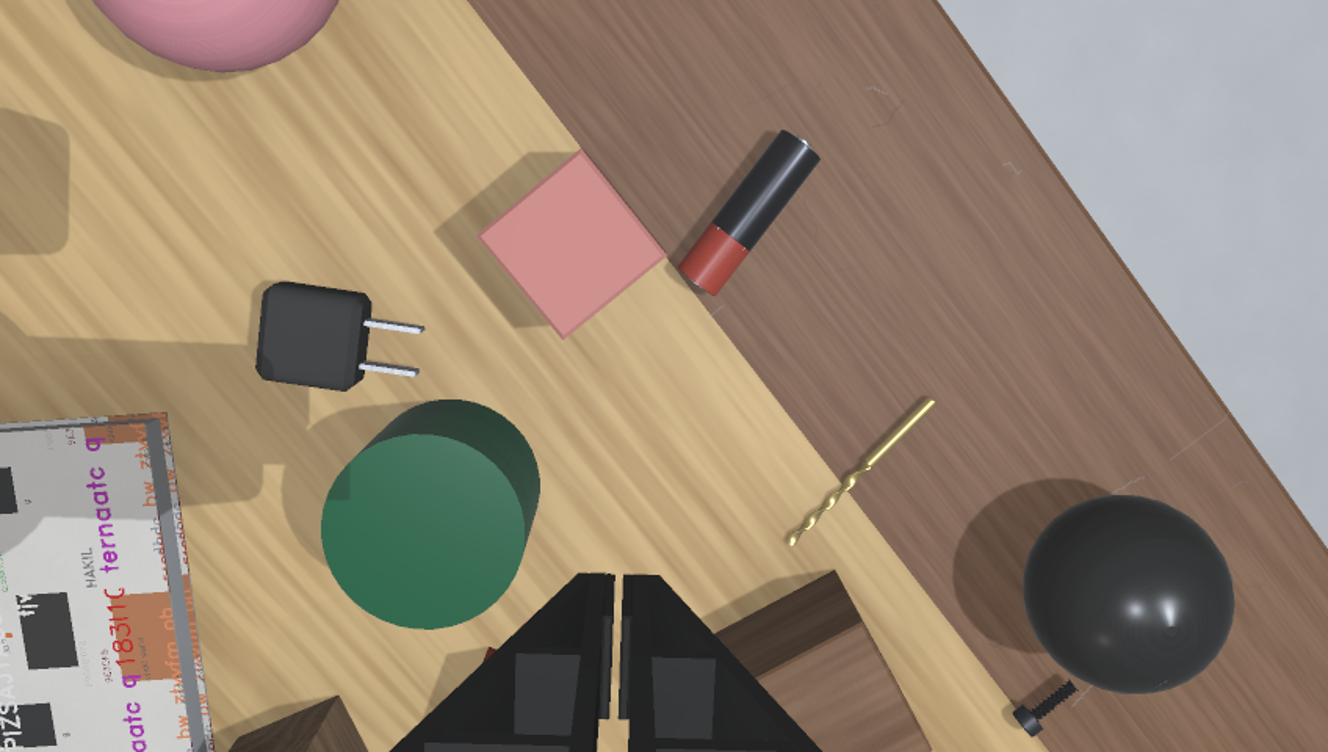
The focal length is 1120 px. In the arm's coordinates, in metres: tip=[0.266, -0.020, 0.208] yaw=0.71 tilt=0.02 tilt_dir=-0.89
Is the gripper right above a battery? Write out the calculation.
Battery: at (749, 212)
Spot straight below the gripper: (626, 373)
Offset right in the image ≈ 0.033 m
Offset up in the image ≈ 0.049 m
Image right, in the arm's axes = (cos(yaw), sin(yaw)) = (cos(0.71), sin(0.71)) = (0.758, 0.652)
Image up, in the arm's axes = (-sin(yaw), cos(yaw)) = (-0.652, 0.758)
Move = offset right × image right + offset up × image up = 0.033 × (0.758, 0.652) + 0.049 × (-0.652, 0.758) = (-0.007, 0.059) m
New position = tip + move = (0.266, -0.020) + (-0.007, 0.059) = (0.259, 0.039) m
Distance to move = √((-0.007)² + 0.059²) = 0.059 m
Lined up (within 0.02 m)? 0.059 ≥ 0.02, so no
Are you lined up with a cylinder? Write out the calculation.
Cylinder: at (433, 516)
Spot straight below the gripper: (626, 373)
Offset right in the image ≈ -0.049 m
Offset up in the image ≈ -0.031 m
Image right, in the arm's axes = (cos(yaw), sin(yaw)) = (cos(0.71), sin(0.71)) = (0.758, 0.652)
Image up, in the arm's axes = (-sin(yaw), cos(yaw)) = (-0.652, 0.758)
Move = offset right × image right + offset up × image up = -0.049 × (0.758, 0.652) + (-0.031) × (-0.652, 0.758) = (-0.017, -0.055) m
New position = tip + move = (0.266, -0.020) + (-0.017, -0.055) = (0.249, -0.075) m
Distance to move = √((-0.017)² + (-0.055)²) = 0.058 m
Lined up (within 0.02 m)? 0.058 ≥ 0.02, so no
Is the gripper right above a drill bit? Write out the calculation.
Drill bit: at (866, 466)
Spot straight below the gripper: (626, 373)
Offset right in the image ≈ 0.074 m
Offset up in the image ≈ -0.026 m
Image right, in the arm's axes = (cos(yaw), sin(yaw)) = (cos(0.71), sin(0.71)) = (0.758, 0.652)
Image up, in the arm's axes = (-sin(yaw), cos(yaw)) = (-0.652, 0.758)
Move = offset right × image right + offset up × image up = 0.074 × (0.758, 0.652) + (-0.026) × (-0.652, 0.758) = (0.073, 0.029) m
New position = tip + move = (0.266, -0.020) + (0.073, 0.029) = (0.339, 0.009) m
Distance to move = √(0.073² + 0.029²) = 0.079 m
Lined up (within 0.02 m)? 0.079 ≥ 0.02, so no
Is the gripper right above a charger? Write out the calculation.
Charger: at (320, 337)
Spot straight below the gripper: (626, 373)
Offset right in the image ≈ -0.087 m
Offset up in the image ≈ 0.010 m
Image right, in the arm's axes = (cos(yaw), sin(yaw)) = (cos(0.71), sin(0.71)) = (0.758, 0.652)
Image up, in the arm's axes = (-sin(yaw), cos(yaw)) = (-0.652, 0.758)
Move = offset right × image right + offset up × image up = -0.087 × (0.758, 0.652) + 0.010 × (-0.652, 0.758) = (-0.072, -0.049) m
New position = tip + move = (0.266, -0.020) + (-0.072, -0.049) = (0.194, -0.069) m
Distance to move = √((-0.072)² + (-0.049)²) = 0.087 m
Lined up (within 0.02 m)? 0.087 ≥ 0.02, so no
